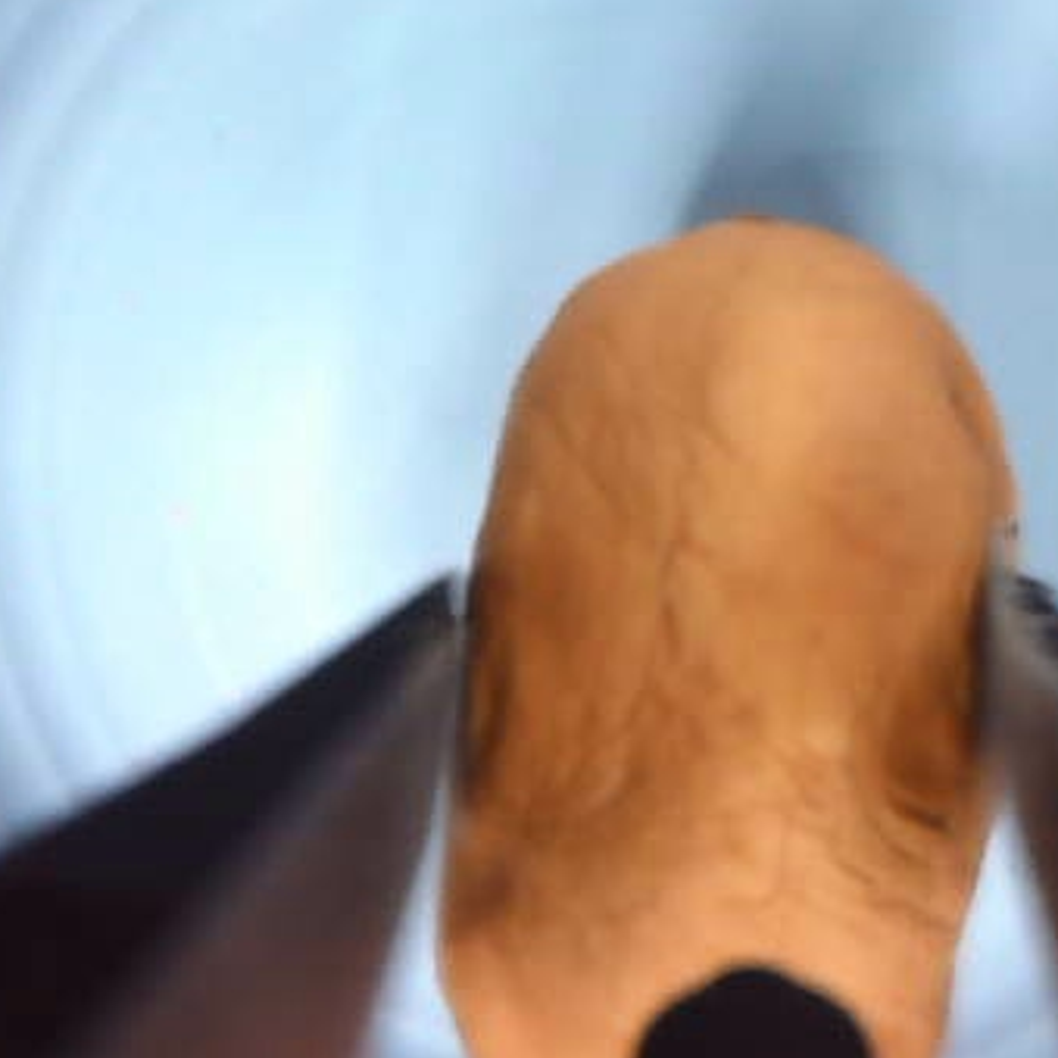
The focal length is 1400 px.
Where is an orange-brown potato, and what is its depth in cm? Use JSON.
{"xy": [750, 519], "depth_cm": 11.4}
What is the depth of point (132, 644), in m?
0.17
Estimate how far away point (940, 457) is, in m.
0.12
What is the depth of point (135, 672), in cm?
17.1
